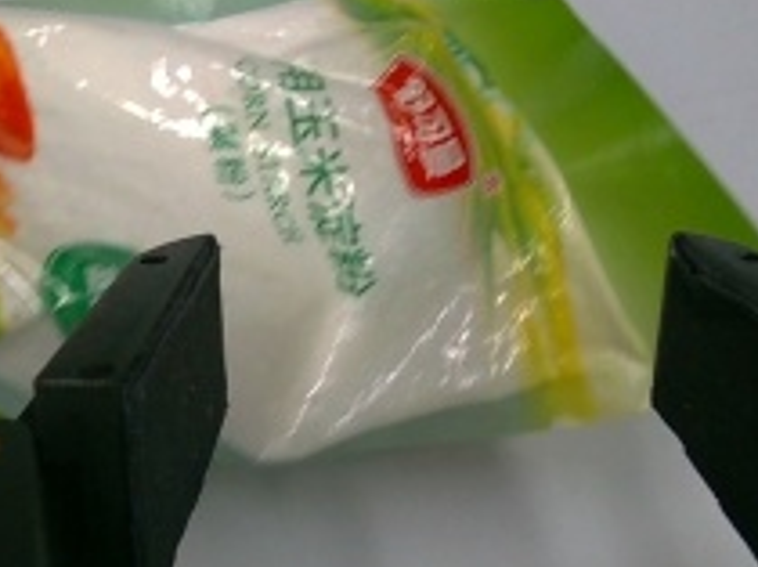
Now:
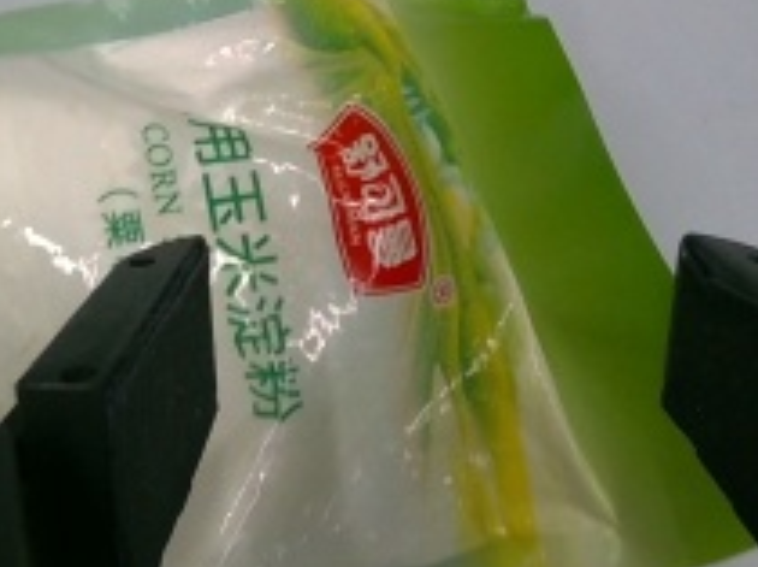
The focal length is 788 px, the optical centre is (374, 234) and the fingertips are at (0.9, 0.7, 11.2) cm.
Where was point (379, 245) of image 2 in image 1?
[431, 160]
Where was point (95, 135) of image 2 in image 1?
[199, 67]
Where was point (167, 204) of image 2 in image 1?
[258, 120]
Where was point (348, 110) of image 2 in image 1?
[398, 61]
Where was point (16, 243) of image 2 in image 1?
[139, 140]
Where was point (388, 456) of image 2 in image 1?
[452, 318]
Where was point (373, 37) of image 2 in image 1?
[413, 10]
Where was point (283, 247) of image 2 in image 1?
[352, 161]
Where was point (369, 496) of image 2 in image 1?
[440, 349]
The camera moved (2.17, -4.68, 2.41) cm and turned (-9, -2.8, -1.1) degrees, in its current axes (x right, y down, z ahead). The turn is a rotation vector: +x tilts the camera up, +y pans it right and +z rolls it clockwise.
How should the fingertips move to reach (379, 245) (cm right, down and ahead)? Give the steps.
In image 1: (431, 160)
Lens distortion: small
Corrected for the turn = (431, 160) rotated by (9, 2.8, 1.1) degrees = (475, 33)
Parallax in y = 33 - 245 = -212 px
Pixels from centre = 33 - 234 = -201 px
Depth = (focal length × move down - pixels from centre × move ahead) / parallax = (788 × (-4.68) - (-201) × 2.41) / (-212) = (-3687.84 - (-484.41)) / (-212) = -3203.43 / (-212) = 15.1 cm
Right of the camera = (x - centre x) × depth / focal length = (379 - 374) × 15.1 / 788 = 0.1 cm
Down from the camera = (y - centre y) × depth / focal length = (245 - 234) × 15.1 / 788 = 0.2 cm
From the fingertips = (right, down, depth) - fingertips = (0.1, 0.2, 15.1) - (0.9, 0.7, 11.2) = (-0.8, -0.5, 3.9) cm
Between the fingers? no
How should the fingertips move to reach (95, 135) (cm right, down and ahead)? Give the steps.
In image 1: (199, 67)
Lens distortion: small
Corrected for the turn = (199, 67) rotated by (9, 2.8, 1.1) degrees = (236, -69)
Parallax in y = -69 - 135 = -204 px
Pixels from centre = -69 - 234 = -303 px
Depth = (focal length × move down - pixels from centre × move ahead) / parallax = (788 × (-4.68) - (-303) × 2.41) / (-204) = (-3687.84 - (-730.23)) / (-204) = -2957.61 / (-204) = 14.5 cm
Right of the camera = (x - centre x) × depth / focal length = (95 - 374) × 14.5 / 788 = -5.1 cm
Down from the camera = (y - centre y) × depth / focal length = (135 - 234) × 14.5 / 788 = -1.8 cm
From the fingertips = (right, down, depth) - fingertips = (-5.1, -1.8, 14.5) - (0.9, 0.7, 11.2) = (-6.0, -2.5, 3.3) cm
Between the fingers? no
